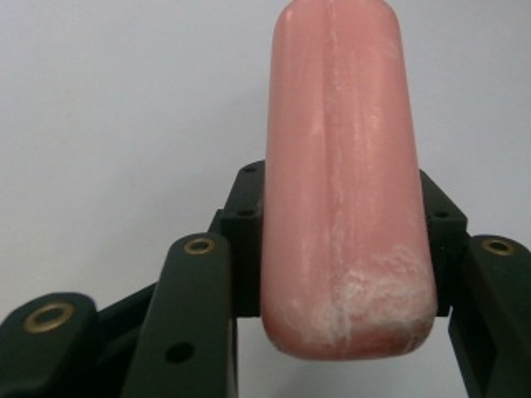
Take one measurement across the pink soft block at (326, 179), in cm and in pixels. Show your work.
Actual size ~ 3.5 cm
Edges: (266, 179), (418, 179)
Size in pixels = 418 - 266 = 152 px
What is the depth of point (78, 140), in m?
0.196
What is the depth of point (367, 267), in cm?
7.1
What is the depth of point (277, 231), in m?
0.077
